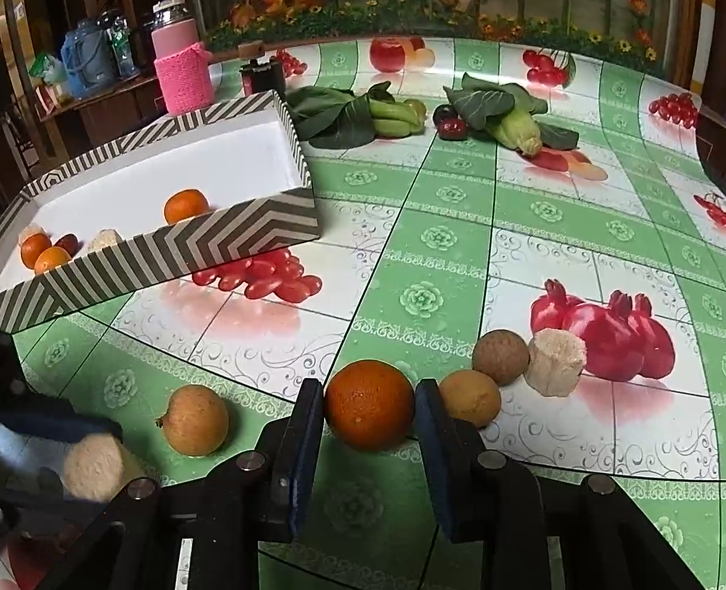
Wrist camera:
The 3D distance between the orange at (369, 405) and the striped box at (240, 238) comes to 128 millimetres.
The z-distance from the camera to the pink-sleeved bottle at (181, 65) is 400 millimetres.
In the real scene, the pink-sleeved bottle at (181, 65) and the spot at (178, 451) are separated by 512 millimetres, point to point.
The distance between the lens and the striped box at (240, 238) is 196 millimetres.
